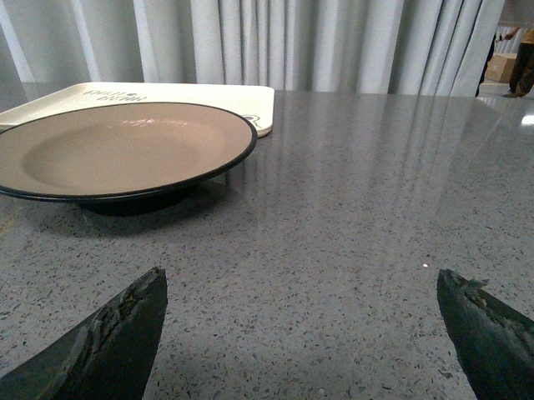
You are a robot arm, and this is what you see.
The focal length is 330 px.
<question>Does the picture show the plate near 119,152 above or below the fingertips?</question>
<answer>The plate near 119,152 appears above the fingertips in the picture.</answer>
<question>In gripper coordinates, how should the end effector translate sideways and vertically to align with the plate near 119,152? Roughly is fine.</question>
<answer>You'd move 16 centimeters to the left and 5 centimeters down.</answer>
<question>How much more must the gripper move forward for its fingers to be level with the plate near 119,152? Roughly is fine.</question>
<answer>About 24 centimeters along the axis.</answer>
